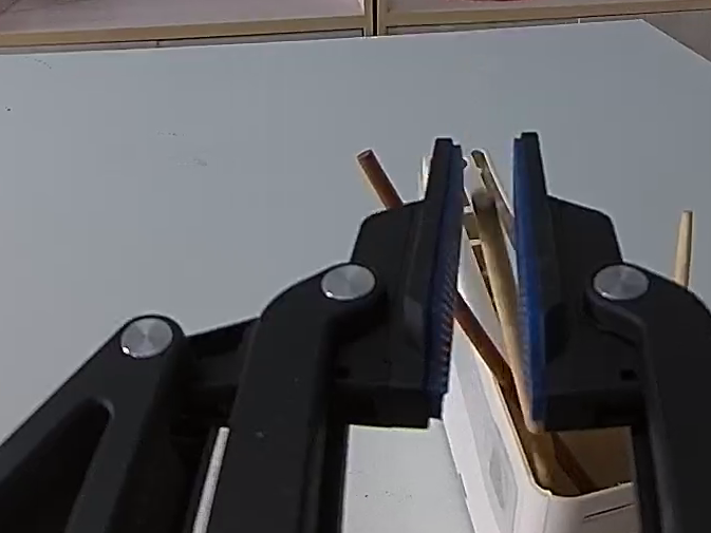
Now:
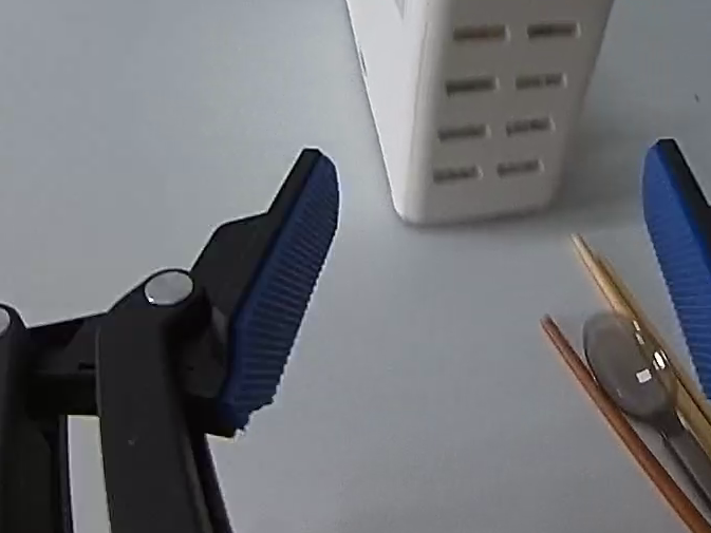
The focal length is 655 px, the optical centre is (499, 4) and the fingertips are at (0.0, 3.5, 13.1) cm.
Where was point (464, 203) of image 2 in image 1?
out of view
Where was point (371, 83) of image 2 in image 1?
[473, 519]
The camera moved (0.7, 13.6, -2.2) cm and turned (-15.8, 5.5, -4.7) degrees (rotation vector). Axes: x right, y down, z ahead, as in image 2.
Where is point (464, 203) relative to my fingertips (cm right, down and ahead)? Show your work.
Same point in image 1: out of view, so can't triangulate
Depth by eye: about 28.5 cm
Right of the camera: about -1.6 cm
Down from the camera: about 8.9 cm
Offset = (right, down, depth) - fingertips = (-1.6, 8.9, 28.5) - (0.0, 3.5, 13.1) = (-1.6, 5.4, 15.4) cm
Would closing now pinch that exact spot? no
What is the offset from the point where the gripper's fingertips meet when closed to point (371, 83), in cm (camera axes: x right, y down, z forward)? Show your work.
Same point in image 1: (473, 519)
Lens distortion: too large to triangulate
Depth by eye: about 33.2 cm
Right of the camera = (x - centre x) * depth / focal length = (371 - 499) * 33.2 / 655 = -6.5 cm
Down from the camera = (y - centre y) * depth / focal length = (83 - 4) * 33.2 / 655 = 4.0 cm
Offset = (right, down, depth) - fingertips = (-6.5, 4.0, 33.2) - (0.0, 3.5, 13.1) = (-6.5, 0.5, 20.1) cm
Would closing now pinch that exact spot? no
